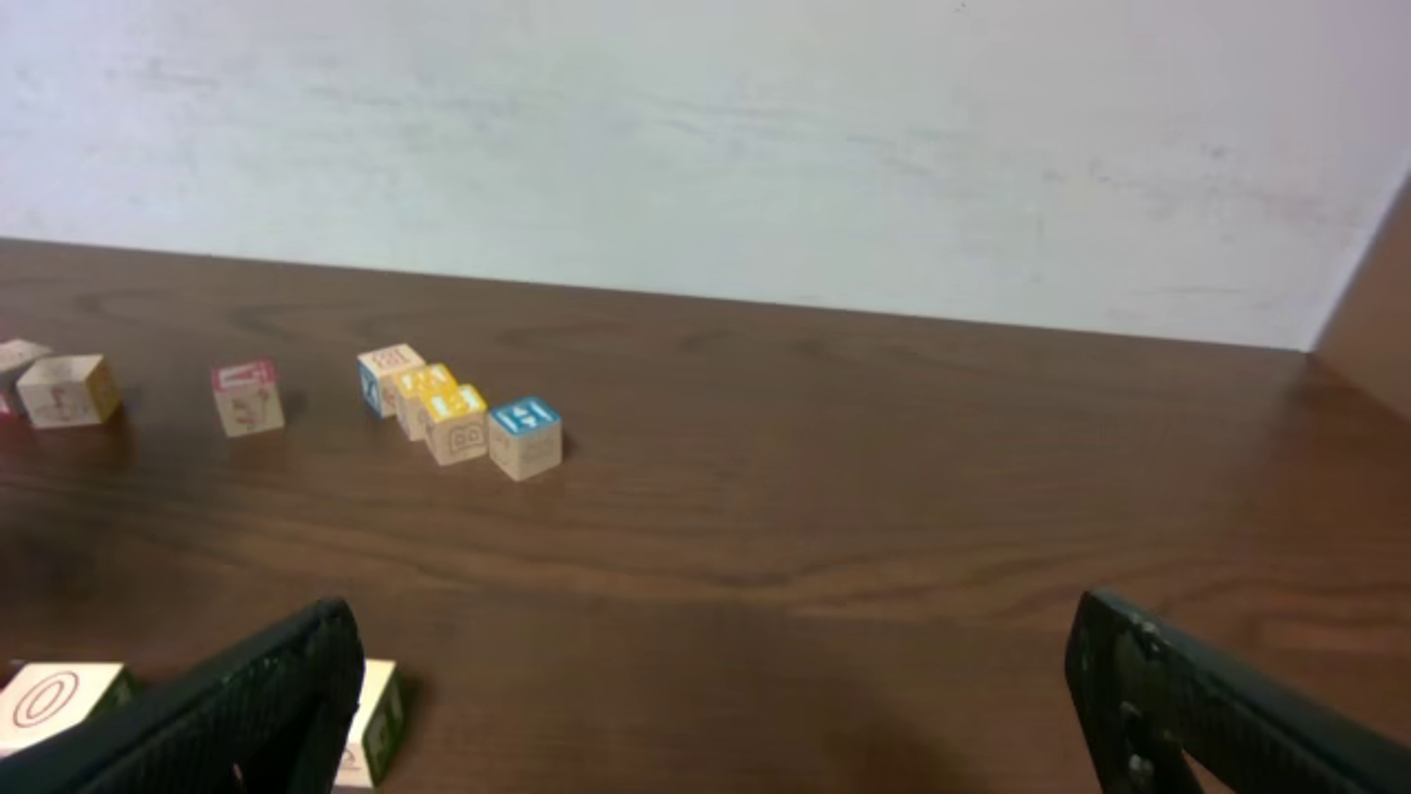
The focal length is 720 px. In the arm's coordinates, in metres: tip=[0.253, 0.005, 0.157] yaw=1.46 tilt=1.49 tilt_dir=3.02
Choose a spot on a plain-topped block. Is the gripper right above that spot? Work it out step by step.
Plain-topped block: pixel (380, 720)
Where the gripper would land: below the picture
Offset right in the picture ≈ -0.098 m
Offset up in the picture ≈ 0.089 m
Picture right, in the arm's axes = (cos(yaw), sin(yaw)) = (cos(1.46), sin(1.46)) = (0.111, 0.994)
Picture up, in the arm's axes = (-sin(yaw), cos(yaw)) = (-0.994, 0.111)
Move = offset right × picture right + offset up × picture up = -0.098 × (0.111, 0.994) + 0.089 × (-0.994, 0.111) = (-0.099, -0.088) m
New position = tip + move = (0.253, 0.005) + (-0.099, -0.088) = (0.154, -0.083) m
Length of the move = √((-0.099)² + (-0.088)²) = 0.132 m
Lined up (within 0.02 m)? 0.132 ≥ 0.02, so no
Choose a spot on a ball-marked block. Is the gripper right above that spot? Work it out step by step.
Ball-marked block: pixel (71, 398)
Where the gripper would land: below the picture
Offset right in the picture ≈ -0.331 m
Offset up in the picture ≈ 0.264 m
Picture right, in the arm's axes = (cos(yaw), sin(yaw)) = (cos(1.46), sin(1.46)) = (0.111, 0.994)
Picture up, in the arm's axes = (-sin(yaw), cos(yaw)) = (-0.994, 0.111)
Move = offset right × picture right + offset up × picture up = -0.331 × (0.111, 0.994) + 0.264 × (-0.994, 0.111) = (-0.299, -0.300) m
New position = tip + move = (0.253, 0.005) + (-0.299, -0.300) = (-0.046, -0.295) m
Length of the move = √((-0.299)² + (-0.300)²) = 0.424 m
Lined up (within 0.02 m)? 0.424 ≥ 0.02, so no
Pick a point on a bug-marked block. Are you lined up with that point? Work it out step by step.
Bug-marked block: pixel (525, 426)
Where the gripper would land: below the picture
Offset right in the picture ≈ -0.085 m
Offset up in the picture ≈ 0.255 m
Picture right, in the arm's axes = (cos(yaw), sin(yaw)) = (cos(1.46), sin(1.46)) = (0.111, 0.994)
Picture up, in the arm's axes = (-sin(yaw), cos(yaw)) = (-0.994, 0.111)
Move = offset right × picture right + offset up × picture up = -0.085 × (0.111, 0.994) + 0.255 × (-0.994, 0.111) = (-0.263, -0.056) m
New position = tip + move = (0.253, 0.005) + (-0.263, -0.056) = (-0.010, -0.051) m
Length of the move = √((-0.263)² + (-0.056)²) = 0.269 m
Lined up (within 0.02 m)? 0.269 ≥ 0.02, so no
